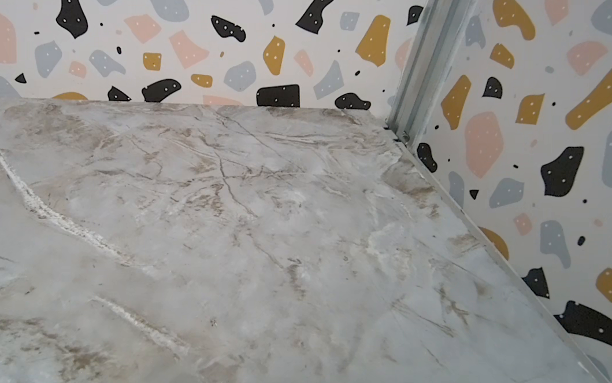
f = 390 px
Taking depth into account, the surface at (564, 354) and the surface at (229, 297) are 212 millimeters apart.
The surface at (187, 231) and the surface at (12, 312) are 124 millimeters apart.
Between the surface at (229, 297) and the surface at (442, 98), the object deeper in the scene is the surface at (442, 98).
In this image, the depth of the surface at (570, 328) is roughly 361 millimeters.
